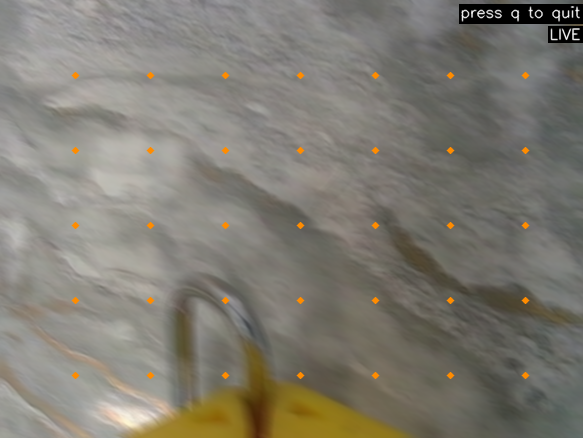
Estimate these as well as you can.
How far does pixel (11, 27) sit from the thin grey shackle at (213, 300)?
Around 8.3 cm.

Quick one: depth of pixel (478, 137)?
Around 9.5 cm.

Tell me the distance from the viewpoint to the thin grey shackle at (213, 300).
Around 10.3 cm.

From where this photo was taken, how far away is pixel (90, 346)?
Around 11.8 cm.

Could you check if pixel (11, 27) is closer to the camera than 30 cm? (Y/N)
Y.

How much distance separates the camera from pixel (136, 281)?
Around 11.4 cm.

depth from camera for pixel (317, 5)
Around 10.1 cm.

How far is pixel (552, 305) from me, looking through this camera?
Around 9.4 cm.

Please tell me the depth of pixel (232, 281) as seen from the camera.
Around 10.8 cm.

